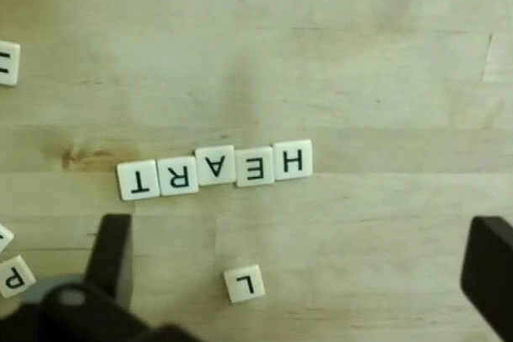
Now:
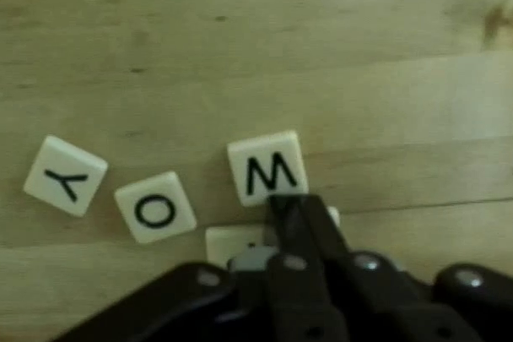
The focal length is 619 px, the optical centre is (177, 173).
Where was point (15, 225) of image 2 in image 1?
out of view
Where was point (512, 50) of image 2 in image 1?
[77, 172]
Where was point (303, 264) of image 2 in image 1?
on the gripper
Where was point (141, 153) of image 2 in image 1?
out of view
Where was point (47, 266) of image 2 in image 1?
out of view
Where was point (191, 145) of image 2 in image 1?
out of view
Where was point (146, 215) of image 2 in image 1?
out of view
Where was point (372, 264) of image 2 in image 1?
on the gripper
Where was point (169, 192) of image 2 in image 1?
out of view
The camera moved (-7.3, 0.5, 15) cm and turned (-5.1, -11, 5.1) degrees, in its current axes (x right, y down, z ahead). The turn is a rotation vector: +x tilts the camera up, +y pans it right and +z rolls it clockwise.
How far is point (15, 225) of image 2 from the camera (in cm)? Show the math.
Same point in image 1: out of view, so can't triangulate
Depth: about 18.4 cm
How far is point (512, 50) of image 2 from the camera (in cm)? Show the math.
Same point in image 1: (77, 172)
Lens distortion: small
Corrected for the turn = (77, 172) rotated by (5.1, 11, -5.1) degrees = (194, 121)
Shift in x = 194 - 512 = -318 px
Pixels from centre = 194 - 177 = 17 px
Depth = (focal length * move right - pixels from centre * move ahead) / shift = (619 * (-7.3) - 17 * 15) / (-318) = (-4518.7 - 255) / (-318) = -4773.7 / (-318) = 15.0 cm
